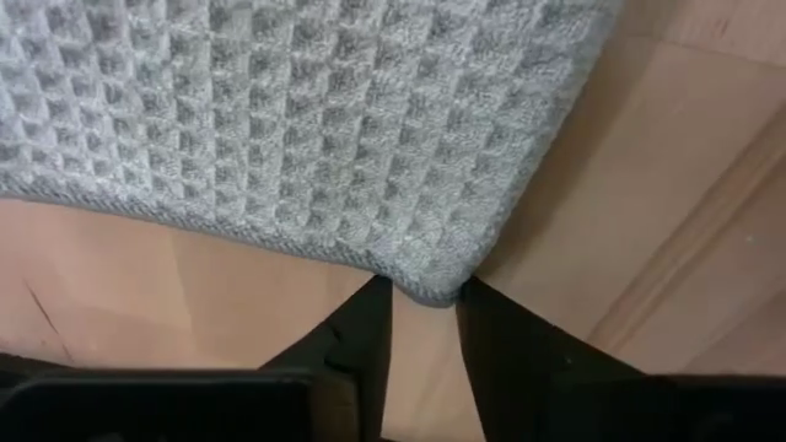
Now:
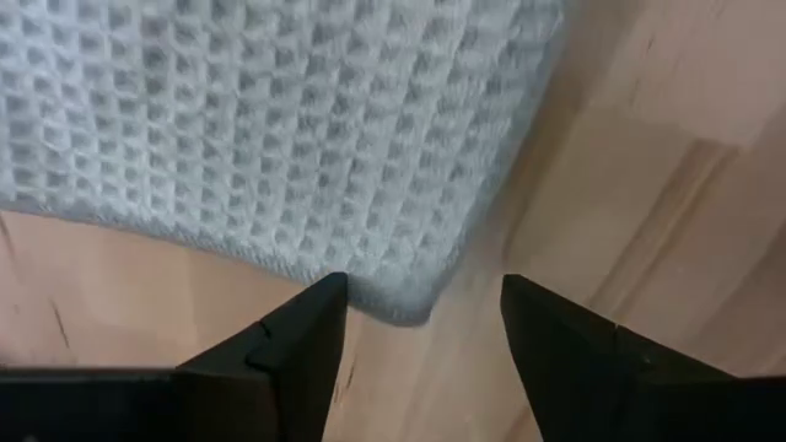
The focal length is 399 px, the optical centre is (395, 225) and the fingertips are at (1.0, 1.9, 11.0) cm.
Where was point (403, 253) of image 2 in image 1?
[428, 231]
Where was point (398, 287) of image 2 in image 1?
[424, 266]
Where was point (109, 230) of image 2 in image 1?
[80, 211]
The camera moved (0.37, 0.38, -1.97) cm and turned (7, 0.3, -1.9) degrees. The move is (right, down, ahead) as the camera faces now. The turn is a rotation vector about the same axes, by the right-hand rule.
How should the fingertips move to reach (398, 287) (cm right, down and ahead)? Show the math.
In image 1: (424, 266)
Lens distortion: small
Without the rotation = (424, 266) rotated by (-7, -0.3, 1.9) degrees = (420, 317)
Disparity in y = 317 - 287 = 30 px
Pixels from centre = 317 - 225 = 92 px
Depth = (focal length * move down - pixels from centre * move ahead) / disparity = (399 * 0.38 - 92 * (-1.97)) / 30 = (151.62 - (-181.24)) / 30 = 332.86 / 30 = 11.1 cm
Right of the camera = (x - centre x) * depth / focal length = (398 - 395) * 11.1 / 399 = 0.1 cm
Down from the camera = (y - centre y) * depth / focal length = (287 - 225) * 11.1 / 399 = 1.7 cm
Offset = (right, down, depth) - fingertips = (0.1, 1.7, 11.1) - (1.0, 1.9, 11.0) = (-0.9, -0.2, 0.1) cm
Between the fingers? yes
